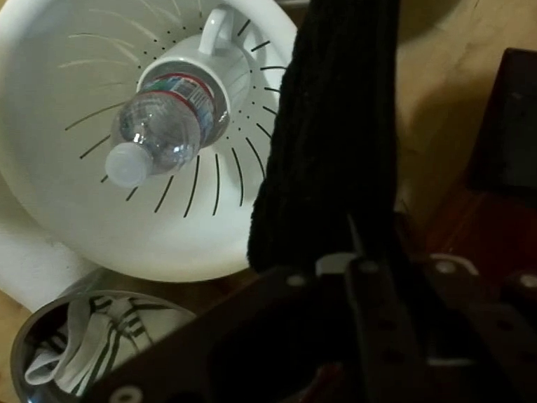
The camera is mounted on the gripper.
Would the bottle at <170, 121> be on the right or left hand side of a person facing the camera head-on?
Right.

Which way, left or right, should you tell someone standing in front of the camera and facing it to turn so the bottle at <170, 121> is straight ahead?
Right.

